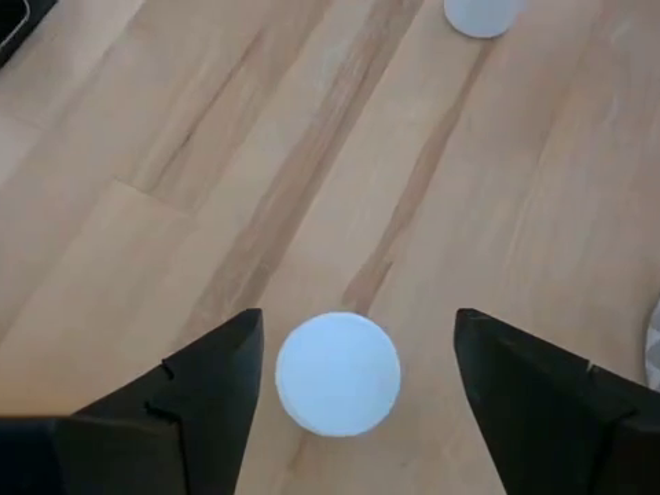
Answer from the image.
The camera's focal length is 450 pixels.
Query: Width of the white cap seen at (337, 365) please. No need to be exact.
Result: 0.04 m
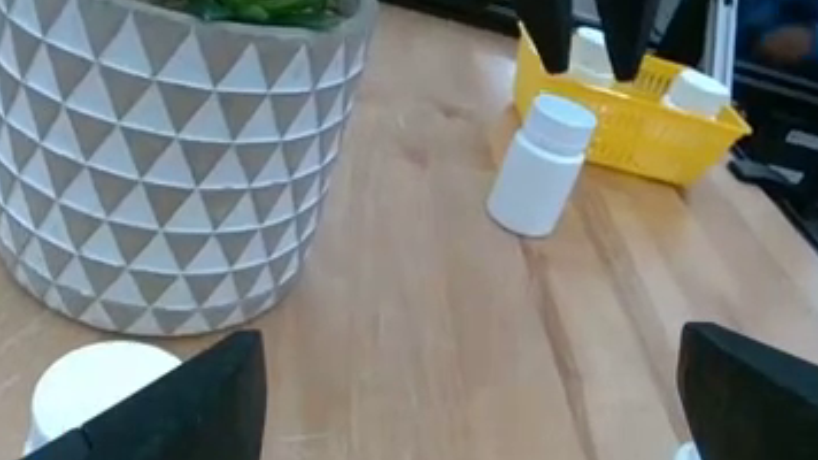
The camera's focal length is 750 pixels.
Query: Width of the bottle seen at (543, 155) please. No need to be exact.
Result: 0.04 m
